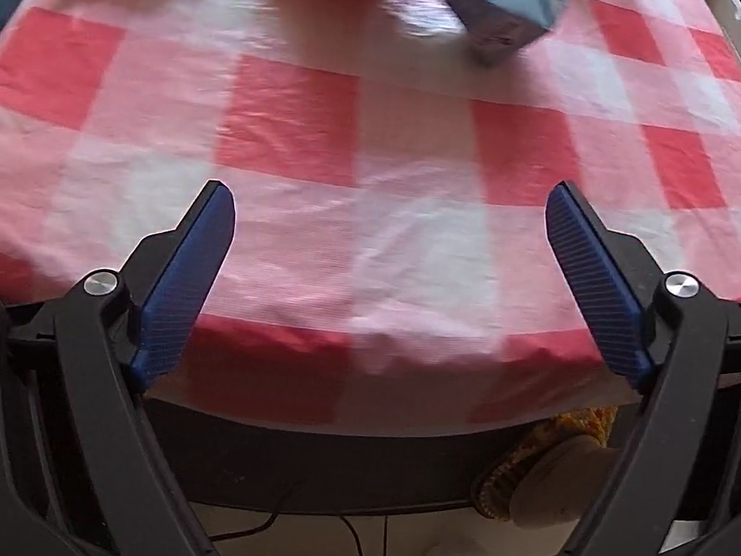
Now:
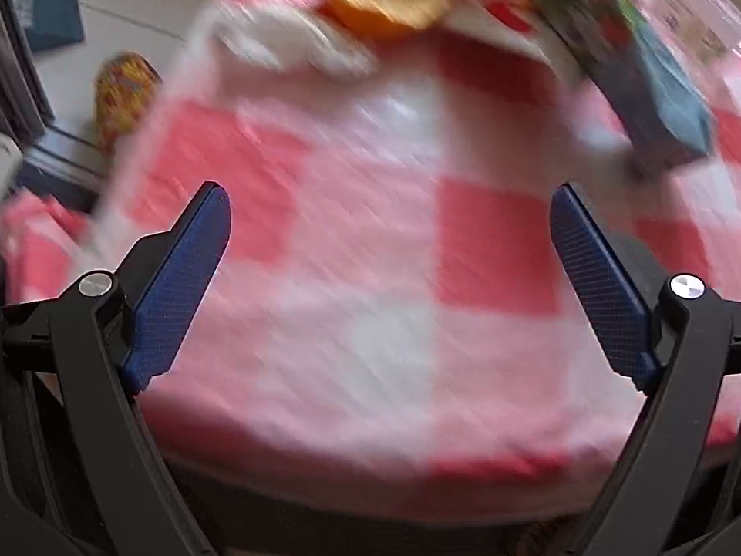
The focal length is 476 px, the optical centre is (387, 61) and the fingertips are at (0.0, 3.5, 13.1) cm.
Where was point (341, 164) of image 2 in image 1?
[149, 47]
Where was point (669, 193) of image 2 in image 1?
[523, 79]
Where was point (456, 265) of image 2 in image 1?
[242, 131]
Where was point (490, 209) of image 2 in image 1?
[293, 84]
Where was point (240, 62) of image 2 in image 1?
out of view
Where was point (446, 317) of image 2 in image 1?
[220, 175]
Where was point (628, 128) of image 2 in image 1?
[453, 6]
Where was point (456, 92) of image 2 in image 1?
out of view
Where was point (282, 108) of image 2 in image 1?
[109, 7]
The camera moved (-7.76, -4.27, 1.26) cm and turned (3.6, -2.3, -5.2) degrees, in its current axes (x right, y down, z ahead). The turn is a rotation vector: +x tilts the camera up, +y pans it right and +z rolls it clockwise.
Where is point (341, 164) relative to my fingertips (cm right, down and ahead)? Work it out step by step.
In image 1: (149, 47)
Lens distortion: too large to triangulate
Estimated depth ≈ 18.0 cm
Right of the camera = (x − centre x) × depth ÷ focal length = (341 − 387) × 18.0 ÷ 476 = -1.7 cm
Down from the camera = (y − centre y) × depth ÷ focal length = (164 − 61) × 18.0 ÷ 476 = 3.9 cm
From the fingertips = (right, down, depth) − fingertips = (-1.7, 3.9, 18.0) − (0.0, 3.5, 13.1) = (-1.7, 0.4, 4.9) cm
Between the fingers? no
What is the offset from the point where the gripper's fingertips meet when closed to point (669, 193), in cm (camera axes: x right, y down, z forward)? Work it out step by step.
In image 1: (523, 79)
Lens distortion: too large to triangulate
Estimated depth ≈ 22.6 cm
Right of the camera ≈ 15.9 cm
Down from the camera ≈ 7.5 cm
From the fingertips = (right, down, depth) − fingertips = (15.9, 7.5, 22.6) − (0.0, 3.5, 13.1) = (15.9, 4.0, 9.5) cm
Between the fingers? no
